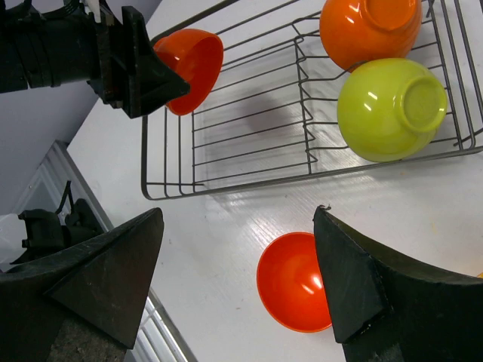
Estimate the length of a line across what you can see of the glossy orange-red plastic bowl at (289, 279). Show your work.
Real span ≈ 11.0 cm
Opposite edges: (280, 236), (299, 331)
Span in the image = √((299 - 280)² + (331 - 236)²) = 97 px
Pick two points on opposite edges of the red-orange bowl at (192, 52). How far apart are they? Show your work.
Real span ≈ 9.1 cm
Opposite edges: (184, 28), (201, 102)
Span in the image = √((201 - 184)² + (102 - 28)²) = 76 px
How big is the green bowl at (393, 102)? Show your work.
Real span ≈ 10.0 cm
Opposite edges: (392, 59), (392, 161)
Span in the image = 161 - 59 = 102 px
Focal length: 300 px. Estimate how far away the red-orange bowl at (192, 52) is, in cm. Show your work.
Depth = focal length · real span / span in the image = 300 · 9.1 / 76 = 35.9 cm
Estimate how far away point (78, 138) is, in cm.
68.8
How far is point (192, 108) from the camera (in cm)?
39.8
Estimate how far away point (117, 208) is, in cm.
58.7
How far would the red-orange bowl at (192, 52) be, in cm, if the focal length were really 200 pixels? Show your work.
Depth = focal length · real span / span in the image = 200 · 9.1 / 76 = 23.9 cm
